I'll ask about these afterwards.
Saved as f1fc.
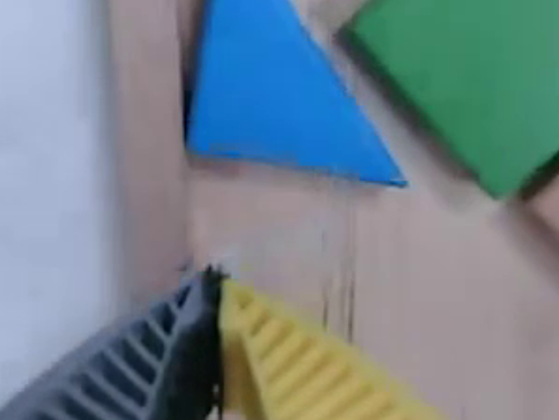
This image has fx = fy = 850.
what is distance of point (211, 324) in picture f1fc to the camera approx. 120 millimeters
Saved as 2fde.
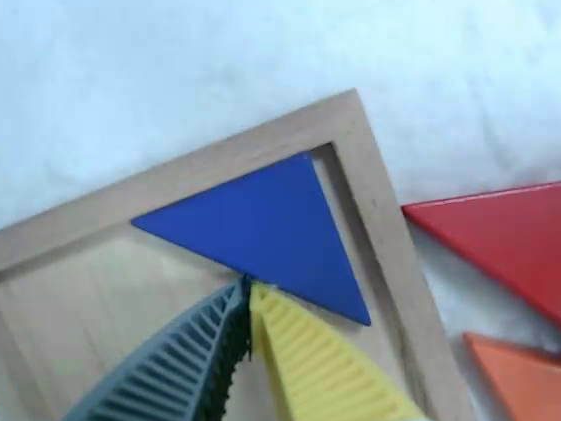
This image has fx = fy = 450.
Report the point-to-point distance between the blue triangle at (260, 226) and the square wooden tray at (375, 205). approx. 30 millimeters
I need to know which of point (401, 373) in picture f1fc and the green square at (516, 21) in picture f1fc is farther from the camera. point (401, 373) in picture f1fc
